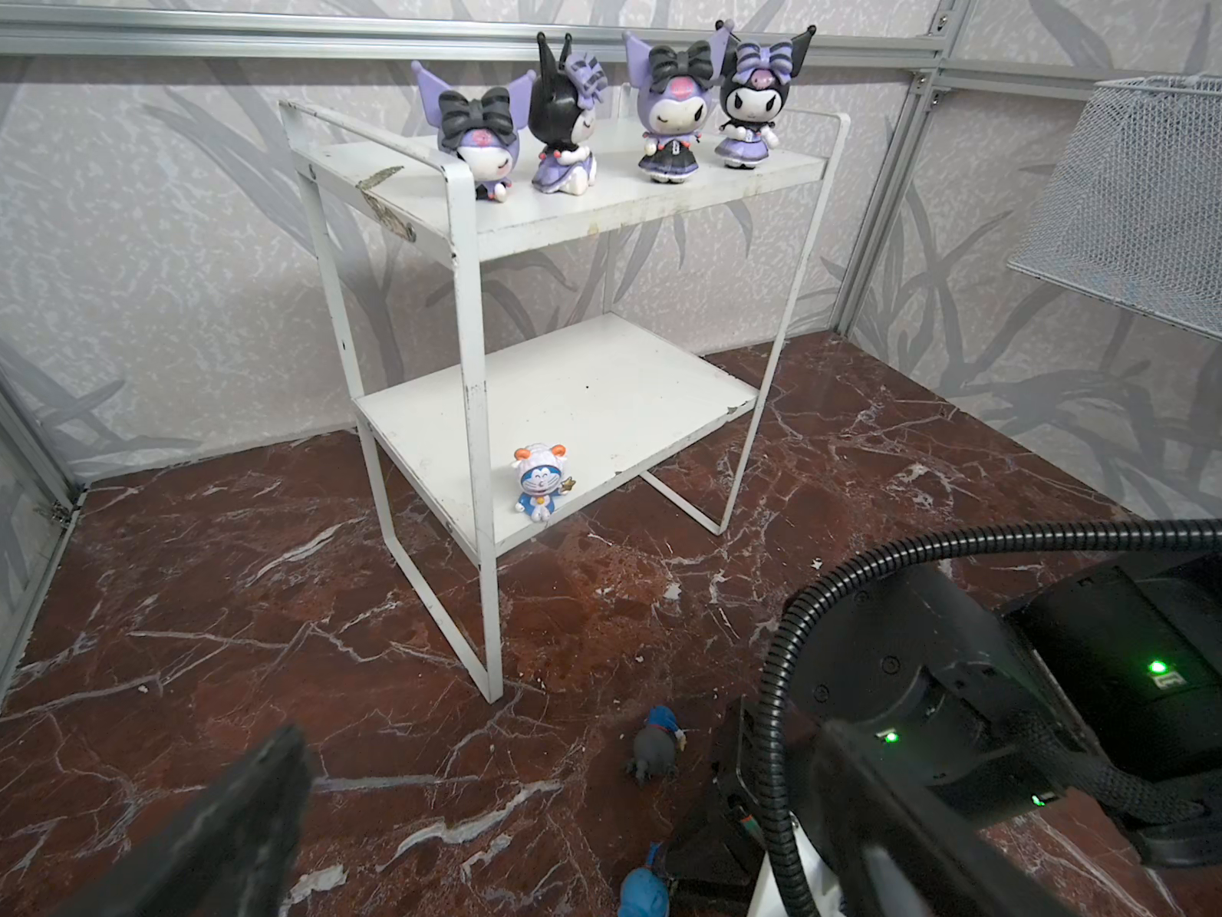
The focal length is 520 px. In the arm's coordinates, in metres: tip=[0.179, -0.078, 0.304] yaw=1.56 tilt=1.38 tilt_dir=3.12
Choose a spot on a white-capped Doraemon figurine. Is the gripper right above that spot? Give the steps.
White-capped Doraemon figurine: pixel (540, 483)
Going straight down, the gripper lands: below the picture
Error right in the picture ≈ -0.005 m
Error up in the picture ≈ 0.198 m
Picture right, in the arm's axes = (cos(yaw), sin(yaw)) = (cos(1.56), sin(1.56)) = (0.011, 1.000)
Picture up, in the arm's axes = (-sin(yaw), cos(yaw)) = (-1.000, 0.011)
Move = error right * picture right + error up * picture up = -0.005 * (0.011, 1.000) + 0.198 * (-1.000, 0.011) = (-0.198, -0.003) m
Target = tip + move = (0.179, -0.078) + (-0.198, -0.003) = (-0.019, -0.081) m
Distance to move = sqrt((-0.198)^2 + (-0.003)^2) = 0.198 m
Lined up (within 0.02 m)? 0.198 >= 0.02, so no
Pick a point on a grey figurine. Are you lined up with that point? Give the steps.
Grey figurine: pixel (652, 750)
Going straight down, the gripper lands: below the picture
Error right in the picture ≈ 0.079 m
Error up in the picture ≈ 0.127 m
Picture right, in the arm's axes = (cos(yaw), sin(yaw)) = (cos(1.56), sin(1.56)) = (0.011, 1.000)
Picture up, in the arm's axes = (-sin(yaw), cos(yaw)) = (-1.000, 0.011)
Move = error right * picture right + error up * picture up = 0.079 * (0.011, 1.000) + 0.127 * (-1.000, 0.011) = (-0.126, 0.080) m
Target = tip + move = (0.179, -0.078) + (-0.126, 0.080) = (0.053, 0.002) m
Distance to move = sqrt((-0.126)^2 + 0.080^2) = 0.149 m
Lined up (within 0.02 m)? 0.149 >= 0.02, so no
